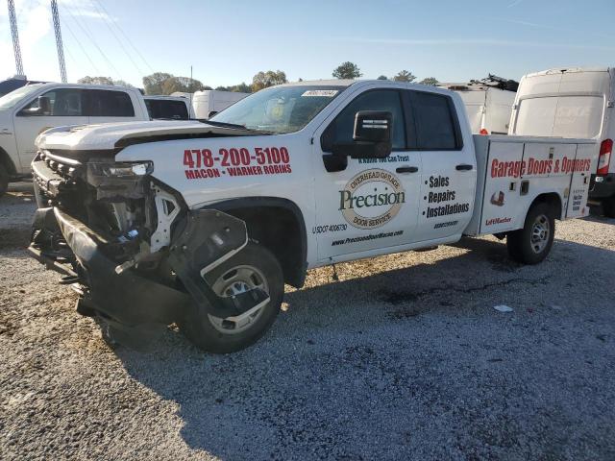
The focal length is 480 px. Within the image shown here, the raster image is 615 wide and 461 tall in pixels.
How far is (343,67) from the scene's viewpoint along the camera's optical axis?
182ft

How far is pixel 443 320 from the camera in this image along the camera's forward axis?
4352 millimetres

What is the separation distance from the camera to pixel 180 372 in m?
3.28

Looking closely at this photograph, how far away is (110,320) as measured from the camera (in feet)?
9.96

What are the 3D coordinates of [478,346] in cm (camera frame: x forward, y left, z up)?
(385, -138, -94)

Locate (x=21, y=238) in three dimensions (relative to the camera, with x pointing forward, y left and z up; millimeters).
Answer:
(6395, 3836, -110)

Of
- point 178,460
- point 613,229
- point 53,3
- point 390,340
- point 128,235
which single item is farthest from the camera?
point 53,3

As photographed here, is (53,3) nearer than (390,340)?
No

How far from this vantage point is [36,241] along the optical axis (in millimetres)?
3732

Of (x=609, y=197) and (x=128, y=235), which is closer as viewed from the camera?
(x=128, y=235)

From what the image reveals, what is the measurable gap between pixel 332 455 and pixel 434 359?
4.49ft

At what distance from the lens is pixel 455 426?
2807 millimetres

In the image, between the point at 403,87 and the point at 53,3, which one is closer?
the point at 403,87

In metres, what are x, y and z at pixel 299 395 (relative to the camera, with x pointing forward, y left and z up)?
(3.08, 0.05, -1.07)

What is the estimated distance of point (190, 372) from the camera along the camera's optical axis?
3.29 m

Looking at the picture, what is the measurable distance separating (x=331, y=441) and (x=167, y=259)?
146 centimetres

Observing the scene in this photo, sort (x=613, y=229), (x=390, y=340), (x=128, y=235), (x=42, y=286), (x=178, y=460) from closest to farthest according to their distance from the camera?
(x=178, y=460) → (x=128, y=235) → (x=390, y=340) → (x=42, y=286) → (x=613, y=229)

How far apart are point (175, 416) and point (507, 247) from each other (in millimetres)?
4978

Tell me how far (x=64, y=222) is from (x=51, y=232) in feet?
1.89

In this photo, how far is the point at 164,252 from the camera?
9.82ft

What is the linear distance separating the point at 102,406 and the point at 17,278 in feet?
8.99

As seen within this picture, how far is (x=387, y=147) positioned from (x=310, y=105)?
82 cm

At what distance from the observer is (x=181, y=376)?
3.23m
